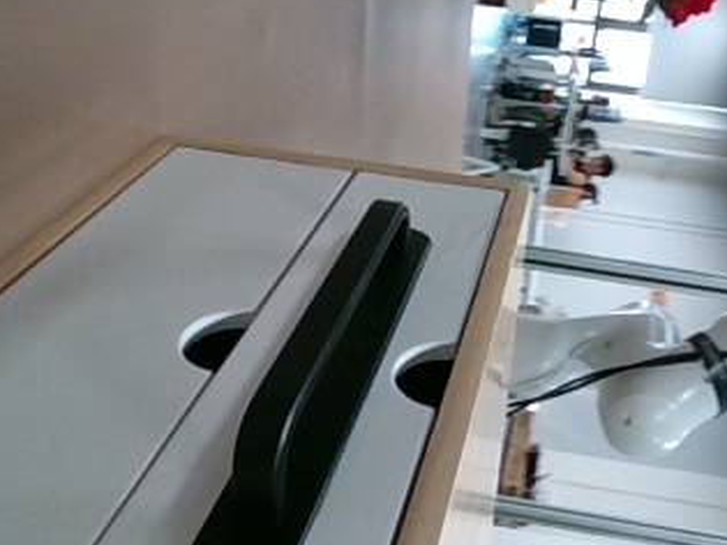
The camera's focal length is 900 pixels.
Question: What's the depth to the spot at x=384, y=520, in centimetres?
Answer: 26.5 centimetres.

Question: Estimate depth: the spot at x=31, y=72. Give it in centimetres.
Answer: 39.0 centimetres.

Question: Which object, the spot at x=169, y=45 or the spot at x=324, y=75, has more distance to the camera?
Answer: The spot at x=324, y=75.

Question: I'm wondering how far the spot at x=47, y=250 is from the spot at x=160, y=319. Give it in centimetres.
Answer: 8.1 centimetres.

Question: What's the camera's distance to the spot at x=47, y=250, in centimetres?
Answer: 40.8 centimetres.

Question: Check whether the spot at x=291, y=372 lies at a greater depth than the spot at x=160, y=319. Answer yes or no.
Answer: No.

